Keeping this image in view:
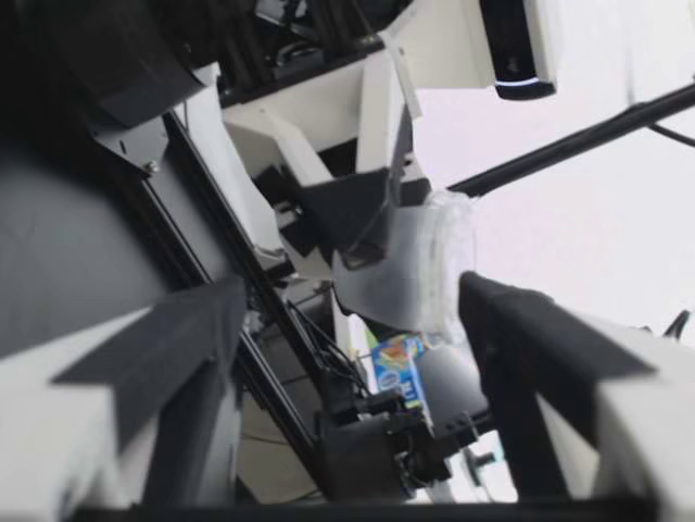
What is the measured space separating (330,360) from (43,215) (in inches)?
19.09

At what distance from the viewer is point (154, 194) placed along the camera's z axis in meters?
0.56

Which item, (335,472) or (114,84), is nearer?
(114,84)

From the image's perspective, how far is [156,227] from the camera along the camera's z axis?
56.6 centimetres

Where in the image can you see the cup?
(418,273)

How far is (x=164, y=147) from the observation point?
23.55 inches

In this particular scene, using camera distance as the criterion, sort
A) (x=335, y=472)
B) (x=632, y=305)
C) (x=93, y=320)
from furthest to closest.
(x=632, y=305) → (x=335, y=472) → (x=93, y=320)

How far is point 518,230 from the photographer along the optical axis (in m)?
1.59

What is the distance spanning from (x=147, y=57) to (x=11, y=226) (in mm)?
166

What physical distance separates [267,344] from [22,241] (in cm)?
45.7

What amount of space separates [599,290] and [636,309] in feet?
0.36

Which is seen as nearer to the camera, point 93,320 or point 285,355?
point 93,320

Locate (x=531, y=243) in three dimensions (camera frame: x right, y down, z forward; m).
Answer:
(0.378, -0.033, 1.613)

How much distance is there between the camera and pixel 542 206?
155.4 centimetres

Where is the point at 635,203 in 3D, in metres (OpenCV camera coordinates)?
(0.593, -0.119, 1.540)

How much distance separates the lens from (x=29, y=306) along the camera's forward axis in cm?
37.8

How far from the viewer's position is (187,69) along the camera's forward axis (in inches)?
20.05

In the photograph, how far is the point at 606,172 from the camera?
1.49 meters
